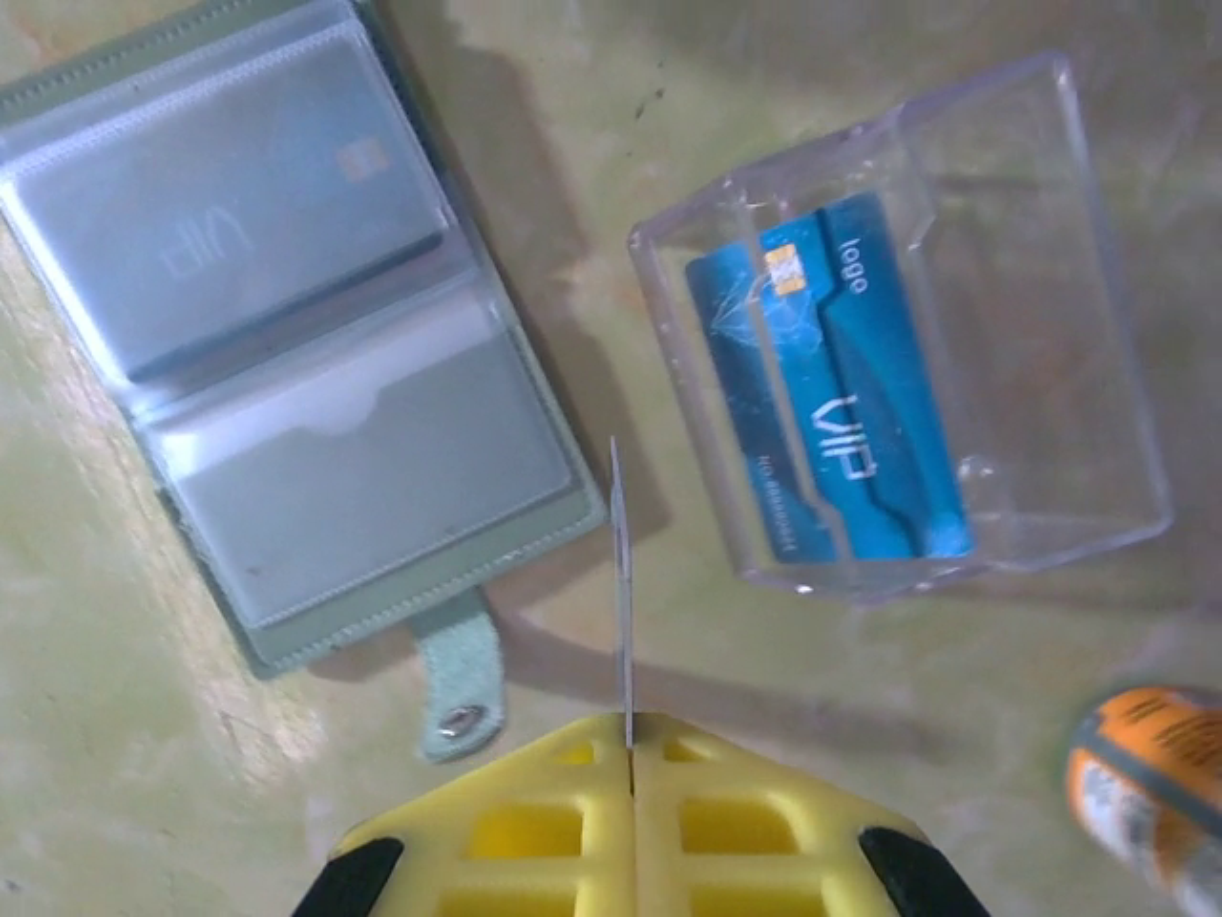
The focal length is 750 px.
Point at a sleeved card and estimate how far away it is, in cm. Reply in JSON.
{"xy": [231, 237], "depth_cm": 18.1}
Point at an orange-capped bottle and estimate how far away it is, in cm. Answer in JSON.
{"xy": [1148, 793], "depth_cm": 20.1}
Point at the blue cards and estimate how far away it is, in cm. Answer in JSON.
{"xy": [842, 411], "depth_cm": 17.5}
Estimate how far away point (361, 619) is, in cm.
19.7
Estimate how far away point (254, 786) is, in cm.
20.7
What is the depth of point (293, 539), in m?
0.193
